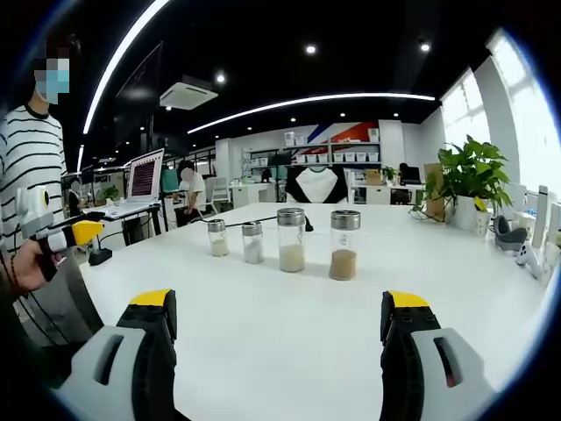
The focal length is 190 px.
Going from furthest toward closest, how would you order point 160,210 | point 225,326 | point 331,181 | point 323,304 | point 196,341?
point 160,210 > point 331,181 > point 323,304 > point 225,326 > point 196,341

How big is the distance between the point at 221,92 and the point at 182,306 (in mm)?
4032

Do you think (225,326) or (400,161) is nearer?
(225,326)

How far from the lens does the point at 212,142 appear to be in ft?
18.976

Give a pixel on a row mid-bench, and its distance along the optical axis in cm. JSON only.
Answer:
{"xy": [289, 325], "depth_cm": 20.9}

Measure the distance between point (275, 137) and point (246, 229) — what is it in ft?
18.618

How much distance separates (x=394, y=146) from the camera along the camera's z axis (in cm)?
404.3

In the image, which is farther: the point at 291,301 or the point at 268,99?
the point at 268,99

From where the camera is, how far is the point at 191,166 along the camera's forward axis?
2391 mm

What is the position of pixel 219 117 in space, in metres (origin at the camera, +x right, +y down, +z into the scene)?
(-1.559, -2.418, 4.258)

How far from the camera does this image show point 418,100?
291.7cm

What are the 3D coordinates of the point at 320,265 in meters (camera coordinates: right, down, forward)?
(0.089, 0.119, 0.376)

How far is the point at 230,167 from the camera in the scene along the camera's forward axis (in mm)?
5822

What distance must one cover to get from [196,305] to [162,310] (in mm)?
215

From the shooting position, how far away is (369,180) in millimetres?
2698

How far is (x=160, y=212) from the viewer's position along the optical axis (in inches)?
71.62

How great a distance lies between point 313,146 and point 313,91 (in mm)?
1879

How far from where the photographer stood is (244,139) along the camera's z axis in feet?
19.228
